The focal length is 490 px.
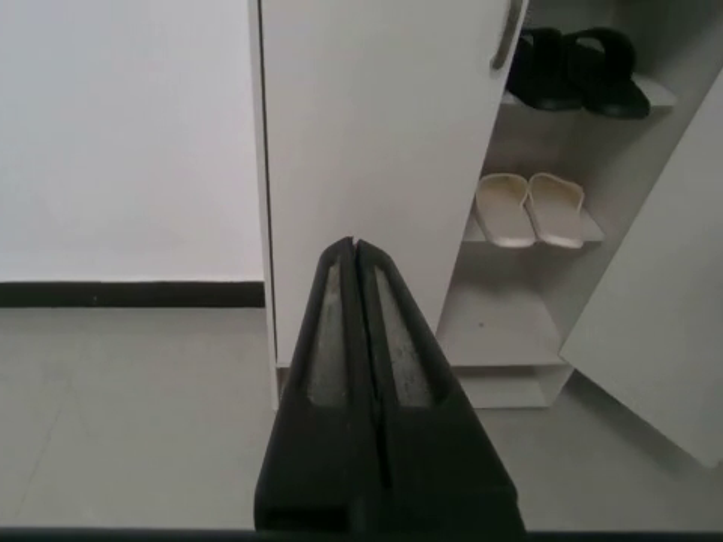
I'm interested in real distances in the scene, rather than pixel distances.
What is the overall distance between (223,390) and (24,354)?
1.188ft

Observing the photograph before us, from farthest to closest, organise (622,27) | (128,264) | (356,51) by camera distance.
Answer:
(128,264) → (622,27) → (356,51)

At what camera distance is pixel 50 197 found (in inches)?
29.55

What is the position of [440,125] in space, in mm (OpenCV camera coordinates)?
(72, -135, 474)

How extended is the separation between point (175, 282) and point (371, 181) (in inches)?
20.83

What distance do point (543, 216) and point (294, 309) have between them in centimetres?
34.7

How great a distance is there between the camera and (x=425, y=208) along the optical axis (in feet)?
1.76

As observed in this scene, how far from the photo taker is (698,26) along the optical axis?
529 millimetres

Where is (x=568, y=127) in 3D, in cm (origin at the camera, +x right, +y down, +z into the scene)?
(30.4, -21.3, 77.0)

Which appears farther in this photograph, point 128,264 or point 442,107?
point 128,264

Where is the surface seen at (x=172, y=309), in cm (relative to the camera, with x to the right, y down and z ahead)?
(-36.0, 7.3, 91.7)

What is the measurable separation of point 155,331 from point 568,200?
705 mm

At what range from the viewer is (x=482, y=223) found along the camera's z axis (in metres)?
0.67

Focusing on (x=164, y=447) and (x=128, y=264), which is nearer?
(x=164, y=447)

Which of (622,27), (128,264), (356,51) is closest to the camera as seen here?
(356,51)

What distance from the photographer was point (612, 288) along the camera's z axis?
2.126 feet

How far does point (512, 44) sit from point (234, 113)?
0.41 meters

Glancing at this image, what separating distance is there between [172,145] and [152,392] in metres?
0.40

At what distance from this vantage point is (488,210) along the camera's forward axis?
0.69 metres

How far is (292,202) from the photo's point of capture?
504 mm

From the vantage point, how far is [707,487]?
789 millimetres

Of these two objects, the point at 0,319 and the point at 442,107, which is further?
the point at 0,319

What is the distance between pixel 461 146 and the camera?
493mm
